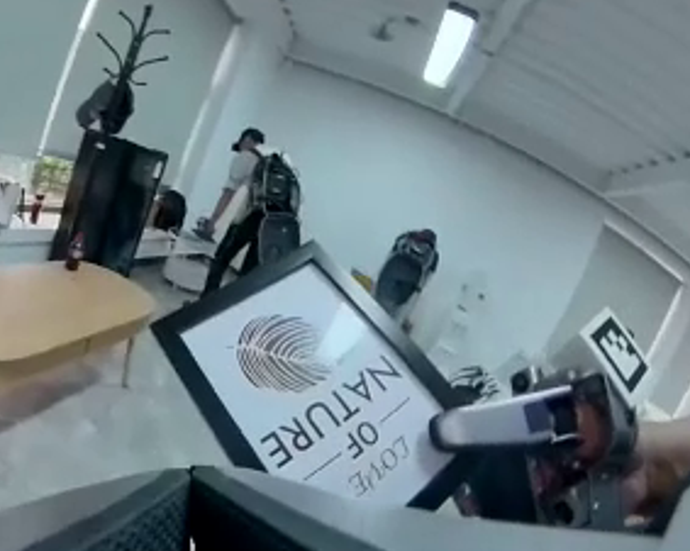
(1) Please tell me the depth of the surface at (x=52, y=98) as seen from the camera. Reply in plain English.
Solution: I'd estimate 1.50 m.
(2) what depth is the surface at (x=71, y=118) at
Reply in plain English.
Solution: It's roughly 1.71 m from the lens.
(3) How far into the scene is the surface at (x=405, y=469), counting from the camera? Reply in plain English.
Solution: Its depth is about 0.23 m.
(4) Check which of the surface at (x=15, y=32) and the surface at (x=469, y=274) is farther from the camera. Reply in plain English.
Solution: the surface at (x=469, y=274)
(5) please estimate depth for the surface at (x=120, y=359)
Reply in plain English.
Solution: Approximately 1.60 m.
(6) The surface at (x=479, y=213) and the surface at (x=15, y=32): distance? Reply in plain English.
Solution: Looks like 4.40 m.
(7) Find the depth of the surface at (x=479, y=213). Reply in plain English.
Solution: It's roughly 4.32 m from the lens.
